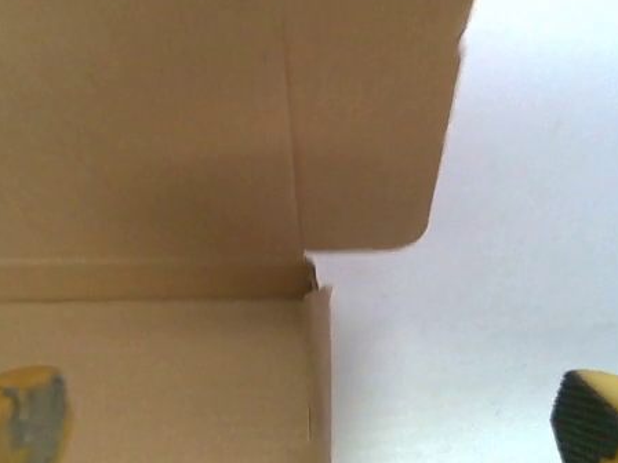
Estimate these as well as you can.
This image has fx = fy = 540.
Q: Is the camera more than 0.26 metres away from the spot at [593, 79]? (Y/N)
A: N
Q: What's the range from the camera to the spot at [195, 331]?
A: ~0.187 metres
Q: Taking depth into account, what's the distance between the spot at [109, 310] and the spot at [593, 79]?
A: ~0.199 metres
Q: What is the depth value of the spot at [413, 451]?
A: ~0.178 metres
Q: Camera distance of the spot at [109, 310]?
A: ~0.189 metres
